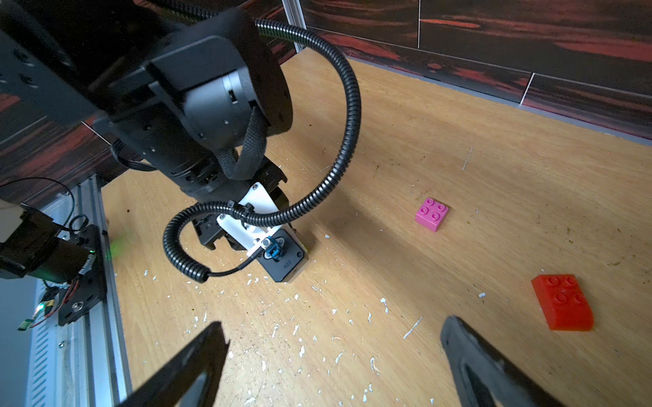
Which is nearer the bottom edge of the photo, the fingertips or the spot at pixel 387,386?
The spot at pixel 387,386 is closer to the bottom edge than the fingertips.
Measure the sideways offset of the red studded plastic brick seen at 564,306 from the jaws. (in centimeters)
Probably 23.0 centimeters to the right.
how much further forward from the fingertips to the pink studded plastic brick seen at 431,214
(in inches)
Around 8.2 inches to go.
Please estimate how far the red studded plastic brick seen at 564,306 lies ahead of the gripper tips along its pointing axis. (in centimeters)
Estimated 9.6 centimeters.
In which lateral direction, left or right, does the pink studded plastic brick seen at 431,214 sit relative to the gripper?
Right.
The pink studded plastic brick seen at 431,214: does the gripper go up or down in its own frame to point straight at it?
The gripper should go down.
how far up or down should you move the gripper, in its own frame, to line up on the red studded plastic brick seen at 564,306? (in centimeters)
You'd move 9.8 centimeters down.
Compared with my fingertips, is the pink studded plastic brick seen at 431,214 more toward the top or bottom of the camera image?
The pink studded plastic brick seen at 431,214 is nearer the top of the camera image than the fingertips.
